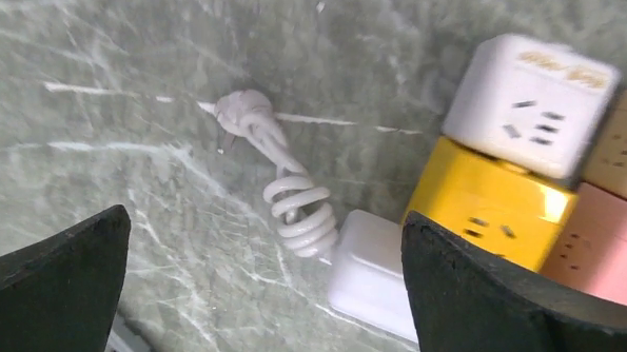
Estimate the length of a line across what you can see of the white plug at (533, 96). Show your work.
Real size ~ 5.8 cm
Endpoints: (506, 160), (556, 45)
Size in pixels = sqrt((556 - 506)**2 + (160 - 45)**2) = 125 px
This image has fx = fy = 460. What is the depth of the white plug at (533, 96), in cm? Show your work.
Depth = focal length * real size / size in pixels = 460 * 5.8 / 125 = 21.3 cm
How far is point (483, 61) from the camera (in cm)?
23.3
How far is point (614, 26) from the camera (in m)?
0.26
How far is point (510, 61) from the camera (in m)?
0.21
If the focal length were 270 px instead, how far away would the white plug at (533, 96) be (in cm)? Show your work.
Depth = focal length * real size / size in pixels = 270 * 5.8 / 125 = 12.5 cm
